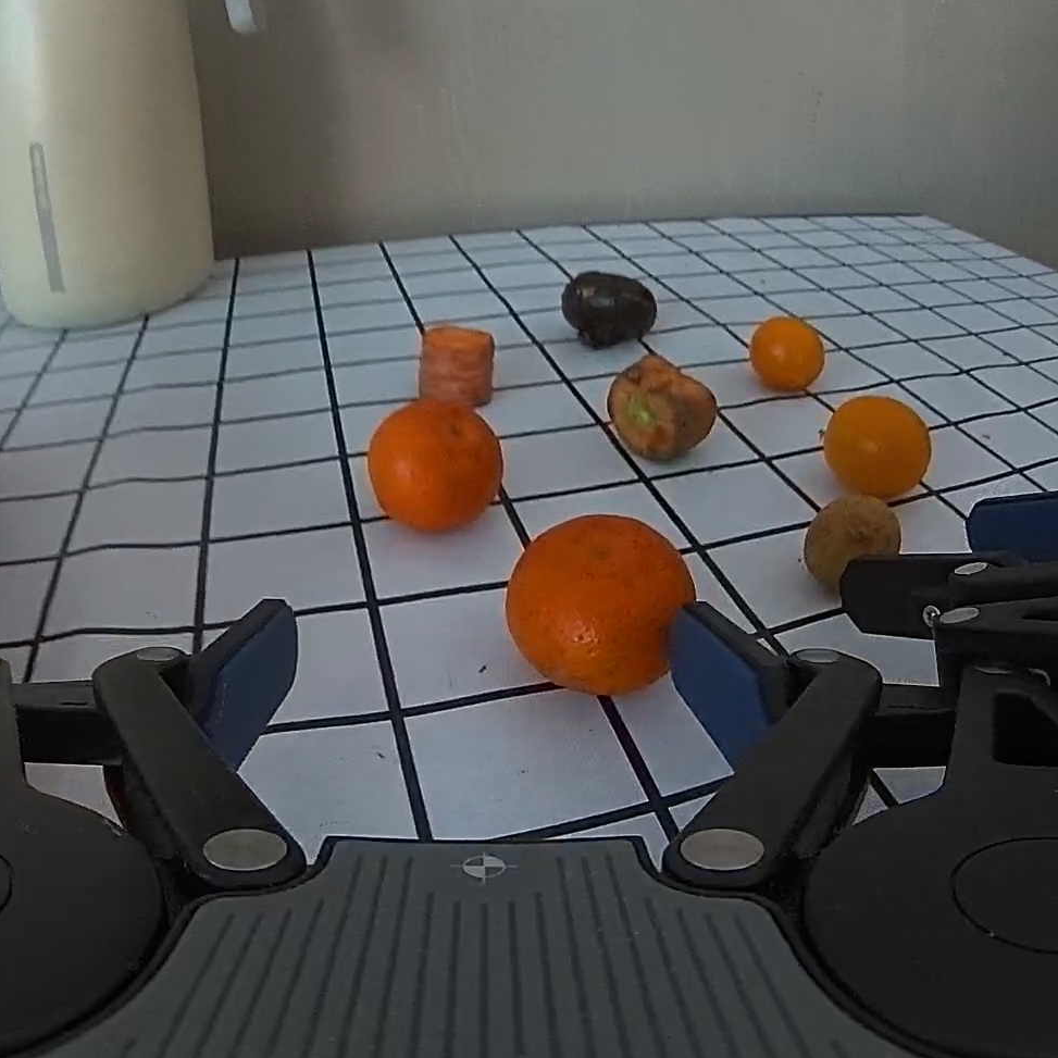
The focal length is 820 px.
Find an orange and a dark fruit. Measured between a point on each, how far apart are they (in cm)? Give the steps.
Orange: pixel (596, 593), depth ≈ 16.8 cm
Dark fruit: pixel (608, 309), depth ≈ 35.3 cm
Offset in the image plane ≈ 9.0 cm
Depth offset = 35.3 - 16.8 = 18.5 cm
Distance = sqrt(offset in the image plane^2 + depth offset^2) = sqrt(9.0^2 + 18.5^2) = 20.6 cm
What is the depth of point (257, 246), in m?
0.551
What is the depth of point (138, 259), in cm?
40.2
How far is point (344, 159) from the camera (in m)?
0.542
